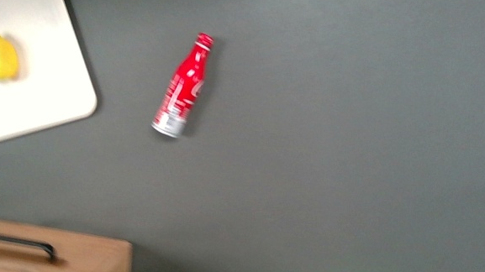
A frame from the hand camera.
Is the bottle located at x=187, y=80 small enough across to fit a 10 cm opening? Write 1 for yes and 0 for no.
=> 1
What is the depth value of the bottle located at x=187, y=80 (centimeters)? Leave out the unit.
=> 56.9
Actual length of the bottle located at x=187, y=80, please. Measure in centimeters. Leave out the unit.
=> 19.1
